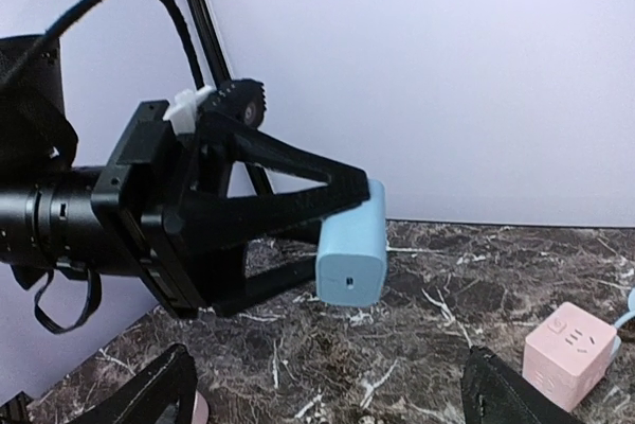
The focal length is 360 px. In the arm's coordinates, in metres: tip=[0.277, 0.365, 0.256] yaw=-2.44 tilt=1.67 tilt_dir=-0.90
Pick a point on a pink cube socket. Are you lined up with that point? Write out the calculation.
Pink cube socket: at (567, 350)
Where the gripper would land if lowered straight down: below the picture
Gap right in the picture ≈ 0.141 m
Gap up in the picture ≈ 0.092 m
Picture right, in the arm's axes = (cos(yaw), sin(yaw)) = (cos(-2.44), sin(-2.44)) = (-0.764, -0.645)
Picture up, in the arm's axes = (-sin(yaw), cos(yaw)) = (0.645, -0.764)
Move = gap right · picture right + gap up · picture up = 0.141 · (-0.764, -0.645) + 0.092 · (0.645, -0.764) = (-0.048, -0.161) m
Goal = tip + move = (0.277, 0.365) + (-0.048, -0.161) = (0.229, 0.204) m
Distance to move = √((-0.048)² + (-0.161)²) = 0.168 m
Lined up (within 0.02 m)? 0.168 ≥ 0.02, so no
